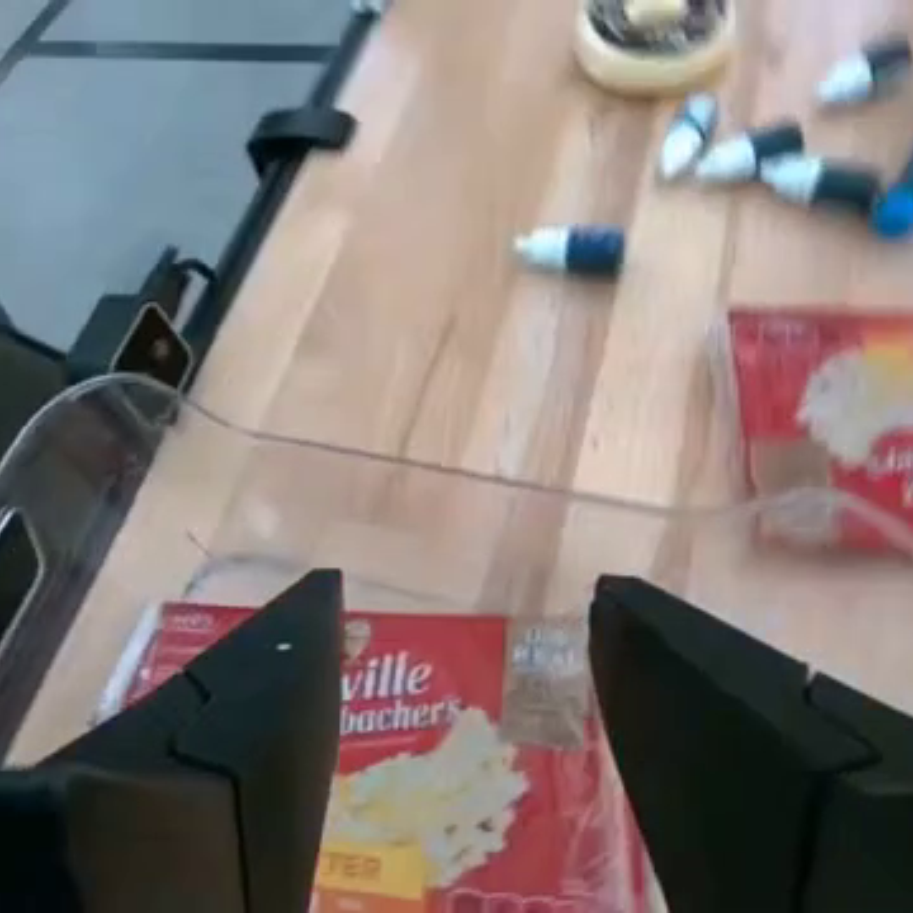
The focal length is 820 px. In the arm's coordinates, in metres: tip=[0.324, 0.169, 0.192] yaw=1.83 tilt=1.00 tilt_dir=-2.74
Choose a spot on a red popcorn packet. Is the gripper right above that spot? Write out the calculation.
Red popcorn packet: pixel (478, 822)
Going straight down, the gripper lands at: (547, 846)
Gap right in the picture: about -0.020 m
Gap up in the picture: about 0.007 m
Picture right, in the arm's axes = (cos(yaw), sin(yaw)) = (cos(1.83), sin(1.83)) = (-0.256, 0.967)
Picture up, in the arm's axes = (-sin(yaw), cos(yaw)) = (-0.967, -0.256)
Move = gap right * picture right + gap up * picture up = -0.020 * (-0.256, 0.967) + 0.007 * (-0.967, -0.256) = (-0.002, -0.021) m
Goal = tip + move = (0.324, 0.169) + (-0.002, -0.021) = (0.322, 0.148) m
Distance to move = sqrt((-0.002)^2 + (-0.021)^2) = 0.021 m
Lined up (within 0.02 m)? 0.021 >= 0.02, so no
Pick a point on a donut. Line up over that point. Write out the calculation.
Donut: pixel (653, 46)
Going straight down, the gripper lands at: (547, 846)
Gap right in the picture: about 0.098 m
Gap up in the picture: about 0.367 m
Picture right, in the arm's axes = (cos(yaw), sin(yaw)) = (cos(1.83), sin(1.83)) = (-0.256, 0.967)
Picture up, in the arm's axes = (-sin(yaw), cos(yaw)) = (-0.967, -0.256)
Move = gap right * picture right + gap up * picture up = 0.098 * (-0.256, 0.967) + 0.367 * (-0.967, -0.256) = (-0.380, 0.001) m
Goal = tip + move = (0.324, 0.169) + (-0.380, 0.001) = (-0.056, 0.170) m
Distance to move = sqrt((-0.380)^2 + 0.001^2) = 0.380 m
Lined up before the move (within 0.02 m)? 0.380 >= 0.02, so no
